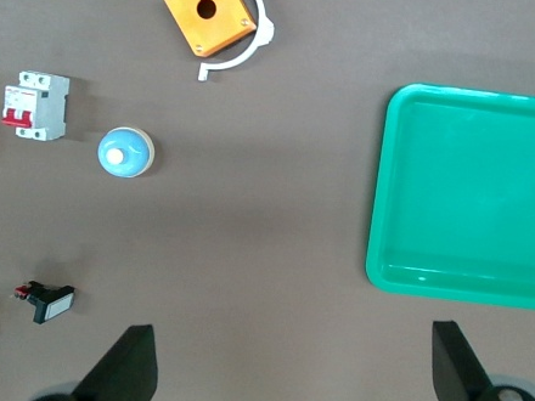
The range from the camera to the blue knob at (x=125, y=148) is 56.5 centimeters.
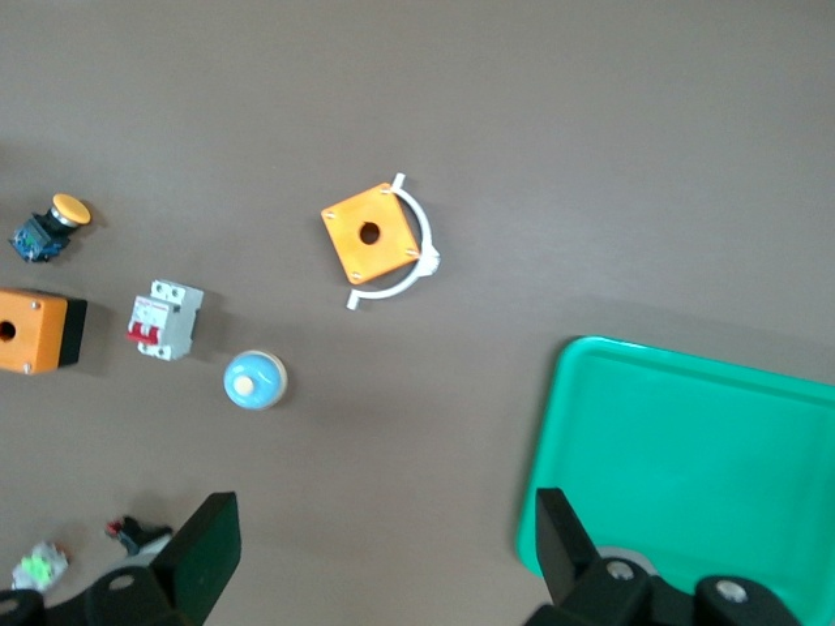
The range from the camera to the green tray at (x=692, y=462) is 54.2 centimeters.
